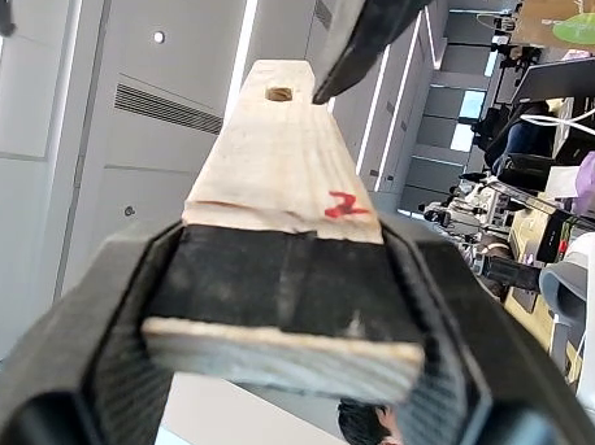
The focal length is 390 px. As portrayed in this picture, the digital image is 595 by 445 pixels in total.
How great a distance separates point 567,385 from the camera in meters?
0.05

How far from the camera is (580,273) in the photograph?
58.9 centimetres

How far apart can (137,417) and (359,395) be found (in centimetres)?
3.6

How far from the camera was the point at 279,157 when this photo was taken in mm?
101

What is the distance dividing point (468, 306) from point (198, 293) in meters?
0.04

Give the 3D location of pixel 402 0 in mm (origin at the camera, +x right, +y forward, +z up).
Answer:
(20, 76, 43)

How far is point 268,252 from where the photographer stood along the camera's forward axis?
7.4 cm

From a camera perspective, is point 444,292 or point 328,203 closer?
point 444,292

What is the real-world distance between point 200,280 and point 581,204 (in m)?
1.02

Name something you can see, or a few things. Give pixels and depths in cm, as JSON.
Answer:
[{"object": "leg", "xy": [283, 180], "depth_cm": 9.3}]

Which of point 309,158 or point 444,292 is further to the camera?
point 309,158

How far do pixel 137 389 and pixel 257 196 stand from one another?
4.4cm

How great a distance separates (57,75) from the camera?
69.15 inches

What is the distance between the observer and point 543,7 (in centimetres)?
109.2

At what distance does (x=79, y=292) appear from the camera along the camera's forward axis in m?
0.06

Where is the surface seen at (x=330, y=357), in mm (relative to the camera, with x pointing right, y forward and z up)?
(5, 61, -21)

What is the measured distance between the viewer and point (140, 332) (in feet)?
0.21
